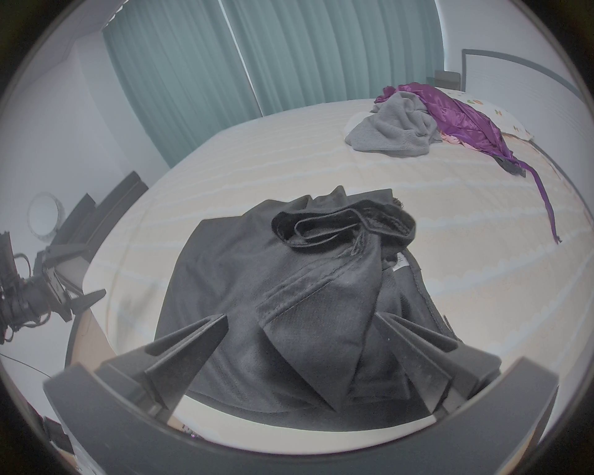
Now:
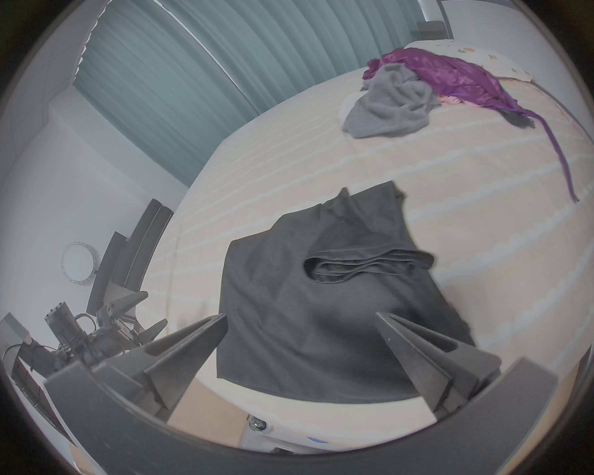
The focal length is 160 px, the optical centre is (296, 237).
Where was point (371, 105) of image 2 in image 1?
[379, 123]
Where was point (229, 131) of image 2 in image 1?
[230, 124]
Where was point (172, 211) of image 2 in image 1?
[147, 187]
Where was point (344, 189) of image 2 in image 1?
[340, 187]
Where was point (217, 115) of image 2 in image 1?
[222, 105]
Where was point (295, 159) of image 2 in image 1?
[291, 157]
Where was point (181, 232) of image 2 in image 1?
[151, 206]
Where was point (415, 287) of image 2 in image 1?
[410, 296]
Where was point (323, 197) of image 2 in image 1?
[314, 194]
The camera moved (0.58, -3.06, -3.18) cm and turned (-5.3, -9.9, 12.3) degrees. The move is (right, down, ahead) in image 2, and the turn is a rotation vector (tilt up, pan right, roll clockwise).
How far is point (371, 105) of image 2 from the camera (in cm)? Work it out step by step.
Match in image 1: (379, 123)
Lens distortion: too large to triangulate
Depth by eye ~ 23.7 cm
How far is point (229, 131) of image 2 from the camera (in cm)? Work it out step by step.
Match in image 1: (230, 124)
Lens distortion: too large to triangulate
Depth by eye ~ 143.4 cm
